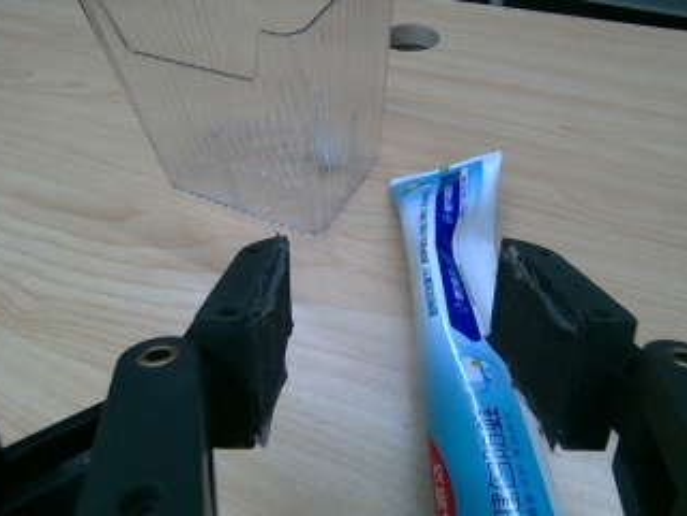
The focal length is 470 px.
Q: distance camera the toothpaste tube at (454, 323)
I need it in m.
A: 0.162
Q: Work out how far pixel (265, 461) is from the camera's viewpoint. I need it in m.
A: 0.171
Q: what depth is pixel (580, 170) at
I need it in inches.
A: 10.4
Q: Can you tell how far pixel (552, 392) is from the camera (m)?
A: 0.079
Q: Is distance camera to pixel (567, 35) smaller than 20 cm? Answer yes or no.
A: no
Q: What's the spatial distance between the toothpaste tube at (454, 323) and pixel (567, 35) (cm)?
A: 32.3
